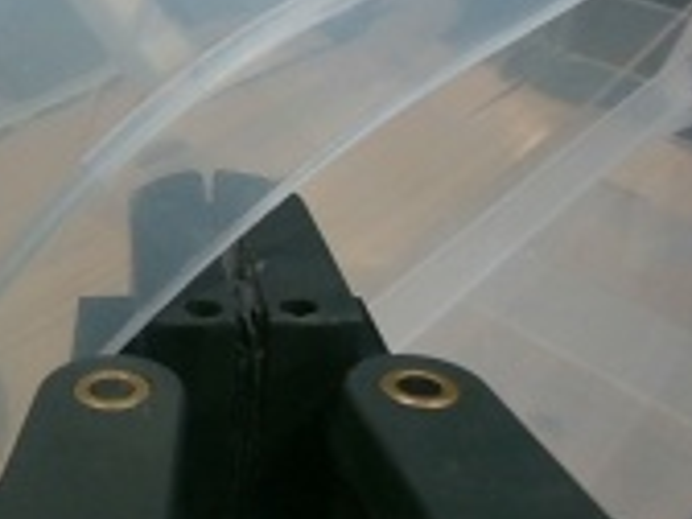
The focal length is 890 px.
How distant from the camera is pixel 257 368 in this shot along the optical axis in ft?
0.281

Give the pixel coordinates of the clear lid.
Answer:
(96, 35)

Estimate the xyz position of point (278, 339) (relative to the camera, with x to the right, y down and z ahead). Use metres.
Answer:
(-0.006, 0.007, 0.083)

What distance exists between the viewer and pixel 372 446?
0.237 feet

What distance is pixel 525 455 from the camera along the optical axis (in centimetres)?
7.3

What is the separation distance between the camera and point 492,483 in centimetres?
6.8

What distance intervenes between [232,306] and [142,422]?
0.018 metres

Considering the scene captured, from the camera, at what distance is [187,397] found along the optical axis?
2.96 inches

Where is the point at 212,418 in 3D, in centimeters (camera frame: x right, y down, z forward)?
(-1.3, 1.5, 8.3)

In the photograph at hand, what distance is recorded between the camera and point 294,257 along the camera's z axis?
9.6 centimetres

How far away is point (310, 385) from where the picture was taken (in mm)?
86

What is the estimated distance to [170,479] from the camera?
0.064m

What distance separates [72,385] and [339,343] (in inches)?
1.01
